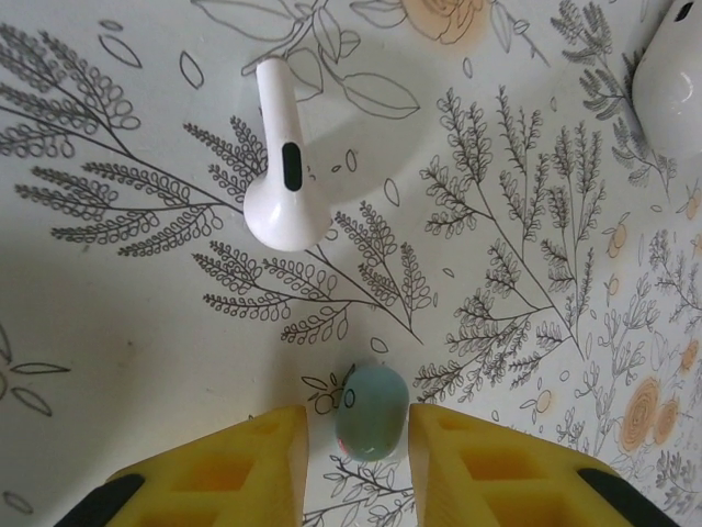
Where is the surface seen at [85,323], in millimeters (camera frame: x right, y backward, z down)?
(-43, -69, 10)

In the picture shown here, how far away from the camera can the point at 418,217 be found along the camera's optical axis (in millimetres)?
104

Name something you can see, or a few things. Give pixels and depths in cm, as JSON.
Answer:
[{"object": "counter", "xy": [133, 329], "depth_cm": 7.3}, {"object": "teal earbud", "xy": [370, 412], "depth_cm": 9.4}, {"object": "white earbud", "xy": [284, 177], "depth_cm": 6.8}]

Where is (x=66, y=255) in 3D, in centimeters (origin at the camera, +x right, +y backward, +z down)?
(-4.4, -6.5, -0.1)

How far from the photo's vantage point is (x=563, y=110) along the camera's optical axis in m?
0.13

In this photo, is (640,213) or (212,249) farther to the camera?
(640,213)

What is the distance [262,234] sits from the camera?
0.07 meters

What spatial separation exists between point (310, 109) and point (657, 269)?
183mm

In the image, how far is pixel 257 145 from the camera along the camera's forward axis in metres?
0.08

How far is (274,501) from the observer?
6.1 cm

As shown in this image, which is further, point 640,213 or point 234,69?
point 640,213

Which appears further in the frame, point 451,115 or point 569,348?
point 569,348

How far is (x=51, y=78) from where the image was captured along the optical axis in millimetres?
60

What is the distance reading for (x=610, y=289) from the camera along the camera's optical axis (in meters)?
0.17

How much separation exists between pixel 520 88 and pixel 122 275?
10.7cm

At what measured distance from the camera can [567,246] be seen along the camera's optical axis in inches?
5.68

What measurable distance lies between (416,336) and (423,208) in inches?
1.31
